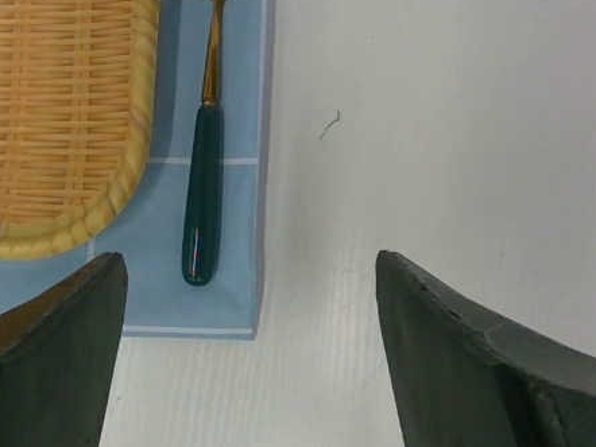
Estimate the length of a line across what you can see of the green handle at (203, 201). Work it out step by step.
Physical span ≈ 8.5 cm
Edges: (197, 285), (210, 105)
Span in the image = √((210 − 197)² + (285 − 105)²) = 180 px
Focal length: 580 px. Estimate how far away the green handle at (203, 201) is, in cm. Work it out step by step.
Distance = focal length × physical span ÷ span in the image = 580 × 8.5 ÷ 180 = 27.4 cm
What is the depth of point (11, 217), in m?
0.269
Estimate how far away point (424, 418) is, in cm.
10.7
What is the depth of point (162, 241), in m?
0.280
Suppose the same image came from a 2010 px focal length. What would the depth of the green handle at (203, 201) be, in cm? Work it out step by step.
Distance = focal length × physical span ÷ span in the image = 2010 × 8.5 ÷ 180 = 94.9 cm
